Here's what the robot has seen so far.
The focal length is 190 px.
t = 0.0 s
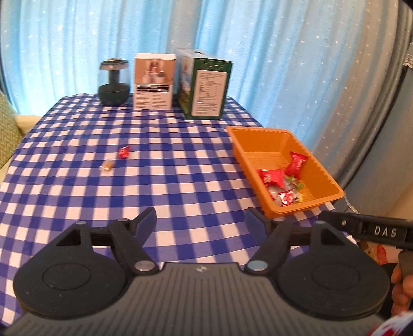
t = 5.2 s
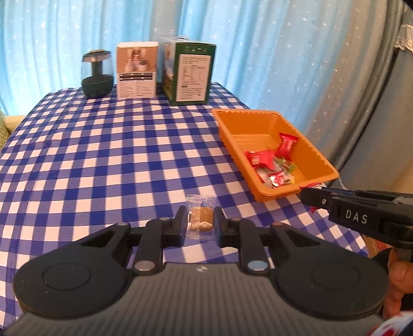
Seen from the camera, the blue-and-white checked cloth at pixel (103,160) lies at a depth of 36.2 centimetres.
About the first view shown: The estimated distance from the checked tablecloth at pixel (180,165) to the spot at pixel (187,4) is 63.6 centimetres.
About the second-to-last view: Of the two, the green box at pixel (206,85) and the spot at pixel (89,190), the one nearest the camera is the spot at pixel (89,190).
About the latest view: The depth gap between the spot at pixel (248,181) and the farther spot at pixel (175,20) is 26.7 centimetres.
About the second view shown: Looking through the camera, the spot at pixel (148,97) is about 60.2 centimetres away.
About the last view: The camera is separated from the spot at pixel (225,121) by 47.1 centimetres.
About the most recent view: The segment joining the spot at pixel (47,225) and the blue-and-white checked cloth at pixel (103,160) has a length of 17.9 centimetres.
